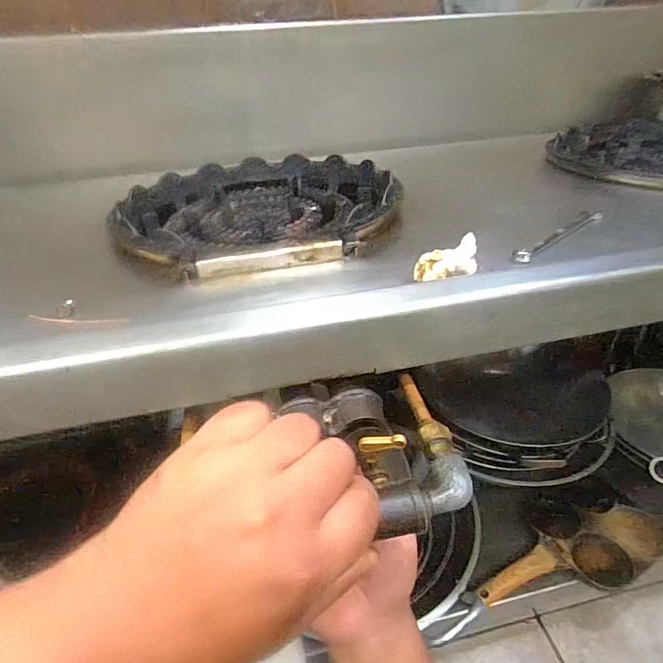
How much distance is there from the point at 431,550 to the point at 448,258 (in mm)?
522

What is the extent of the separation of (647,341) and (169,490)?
92.5cm

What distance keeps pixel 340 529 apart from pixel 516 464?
2.104 ft

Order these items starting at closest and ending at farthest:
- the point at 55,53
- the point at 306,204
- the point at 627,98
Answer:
the point at 306,204 < the point at 55,53 < the point at 627,98

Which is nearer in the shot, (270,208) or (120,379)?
(120,379)

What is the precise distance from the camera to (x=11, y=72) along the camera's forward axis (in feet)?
2.246

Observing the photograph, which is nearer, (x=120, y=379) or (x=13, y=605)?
(x=13, y=605)

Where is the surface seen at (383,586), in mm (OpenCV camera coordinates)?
(33, 162, 271)

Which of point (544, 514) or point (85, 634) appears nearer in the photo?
point (85, 634)

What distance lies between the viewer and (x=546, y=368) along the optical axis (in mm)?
836

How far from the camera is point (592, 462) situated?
0.734 meters

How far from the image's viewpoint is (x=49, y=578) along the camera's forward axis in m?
0.169

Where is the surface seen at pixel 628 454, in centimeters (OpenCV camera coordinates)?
(56.1, 23.3, 80.7)

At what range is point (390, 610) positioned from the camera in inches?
10.66

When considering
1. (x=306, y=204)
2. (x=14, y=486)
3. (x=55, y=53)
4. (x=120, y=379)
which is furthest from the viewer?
(x=55, y=53)

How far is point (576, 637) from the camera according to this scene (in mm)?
762

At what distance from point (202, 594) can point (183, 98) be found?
2.688 ft

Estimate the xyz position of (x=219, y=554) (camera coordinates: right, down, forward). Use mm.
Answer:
(-41, 81, 156)

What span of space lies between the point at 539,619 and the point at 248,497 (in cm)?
90.3

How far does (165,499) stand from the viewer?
0.168m

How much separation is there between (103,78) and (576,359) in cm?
95.0

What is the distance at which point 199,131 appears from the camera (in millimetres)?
793

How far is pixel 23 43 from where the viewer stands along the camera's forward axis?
66.5cm
